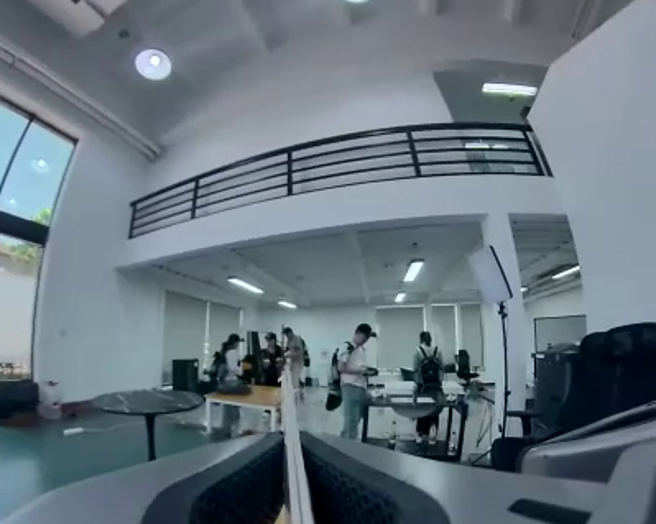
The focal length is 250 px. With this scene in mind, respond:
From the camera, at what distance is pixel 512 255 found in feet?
7.030

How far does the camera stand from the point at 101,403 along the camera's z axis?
3.260 feet

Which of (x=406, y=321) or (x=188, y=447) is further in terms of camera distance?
(x=406, y=321)

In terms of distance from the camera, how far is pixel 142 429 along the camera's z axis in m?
2.058

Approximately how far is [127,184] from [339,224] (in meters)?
3.904

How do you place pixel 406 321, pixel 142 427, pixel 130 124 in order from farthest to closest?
1. pixel 406 321
2. pixel 130 124
3. pixel 142 427

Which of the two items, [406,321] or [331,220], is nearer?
[331,220]

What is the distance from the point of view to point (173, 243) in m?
2.983

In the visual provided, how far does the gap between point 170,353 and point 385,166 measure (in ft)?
15.799

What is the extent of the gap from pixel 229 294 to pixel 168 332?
1.764 metres

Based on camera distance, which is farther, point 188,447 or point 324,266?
point 324,266

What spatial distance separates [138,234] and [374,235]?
12.025 feet

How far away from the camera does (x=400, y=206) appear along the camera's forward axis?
8.107ft

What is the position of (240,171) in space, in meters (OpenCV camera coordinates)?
(-1.139, -1.270, 3.271)

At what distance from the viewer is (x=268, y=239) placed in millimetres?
2749

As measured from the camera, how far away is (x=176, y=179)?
11.992 feet

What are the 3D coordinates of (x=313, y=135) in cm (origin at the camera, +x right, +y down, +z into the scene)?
(-15.4, -166.5, 322.6)

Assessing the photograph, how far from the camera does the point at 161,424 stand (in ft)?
7.939

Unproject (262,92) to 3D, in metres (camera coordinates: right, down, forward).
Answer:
(-0.918, -2.702, 3.618)

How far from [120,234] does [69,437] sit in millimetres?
3245

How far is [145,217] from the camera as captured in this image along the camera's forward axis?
3.530m

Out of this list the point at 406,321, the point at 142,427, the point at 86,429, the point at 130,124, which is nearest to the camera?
the point at 86,429

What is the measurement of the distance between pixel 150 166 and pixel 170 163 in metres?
0.568
